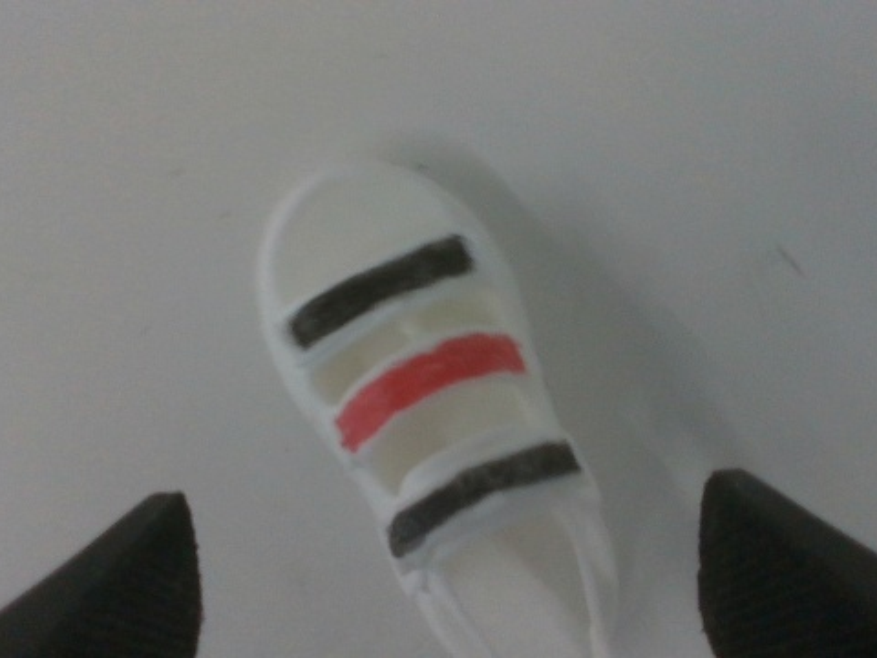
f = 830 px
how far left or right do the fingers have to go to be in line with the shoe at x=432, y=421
4 millimeters left
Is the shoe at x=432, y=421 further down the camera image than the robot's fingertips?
no
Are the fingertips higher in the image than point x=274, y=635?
yes
